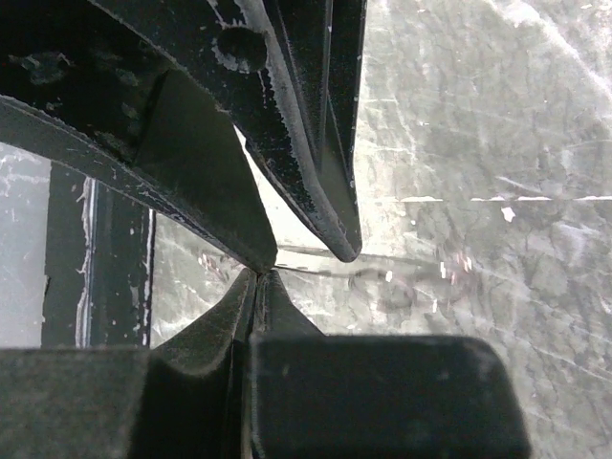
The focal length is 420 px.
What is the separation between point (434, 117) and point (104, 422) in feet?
0.89

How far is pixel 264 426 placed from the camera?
0.098ft

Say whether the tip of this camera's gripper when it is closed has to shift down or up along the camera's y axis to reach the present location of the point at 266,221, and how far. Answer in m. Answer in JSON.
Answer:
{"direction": "up", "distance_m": 0.021}

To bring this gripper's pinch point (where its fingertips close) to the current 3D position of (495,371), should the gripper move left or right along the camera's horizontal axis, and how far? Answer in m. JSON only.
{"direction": "right", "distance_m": 0.032}

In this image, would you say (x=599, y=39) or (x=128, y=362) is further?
(x=599, y=39)

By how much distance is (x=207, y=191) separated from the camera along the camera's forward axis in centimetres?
12.0

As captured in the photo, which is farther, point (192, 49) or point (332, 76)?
point (332, 76)

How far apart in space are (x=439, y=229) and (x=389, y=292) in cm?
5.0

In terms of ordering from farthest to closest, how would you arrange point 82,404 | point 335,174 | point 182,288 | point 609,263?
1. point 182,288
2. point 609,263
3. point 335,174
4. point 82,404

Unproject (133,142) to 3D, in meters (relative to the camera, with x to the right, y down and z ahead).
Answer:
(-0.042, -0.021, 0.098)

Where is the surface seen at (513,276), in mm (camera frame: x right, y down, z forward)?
(121, 28, 250)

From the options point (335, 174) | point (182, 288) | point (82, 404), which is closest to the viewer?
point (82, 404)

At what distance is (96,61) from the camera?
3.65 inches

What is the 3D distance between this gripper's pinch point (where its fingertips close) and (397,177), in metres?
0.15

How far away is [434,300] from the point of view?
0.26 m

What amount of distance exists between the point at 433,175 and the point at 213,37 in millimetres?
224

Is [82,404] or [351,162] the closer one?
[82,404]

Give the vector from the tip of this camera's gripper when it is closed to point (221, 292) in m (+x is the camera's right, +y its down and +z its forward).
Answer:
(-0.048, 0.029, 0.161)

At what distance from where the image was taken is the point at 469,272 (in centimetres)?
25.8

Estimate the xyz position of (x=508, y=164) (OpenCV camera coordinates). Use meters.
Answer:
(0.120, -0.038, 0.254)

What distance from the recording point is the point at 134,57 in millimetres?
104

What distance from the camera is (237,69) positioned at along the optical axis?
70 mm

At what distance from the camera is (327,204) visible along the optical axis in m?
0.10

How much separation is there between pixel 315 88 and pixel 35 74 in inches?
2.24

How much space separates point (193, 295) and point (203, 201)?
0.22 meters

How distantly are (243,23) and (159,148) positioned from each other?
53 millimetres

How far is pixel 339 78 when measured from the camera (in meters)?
0.12
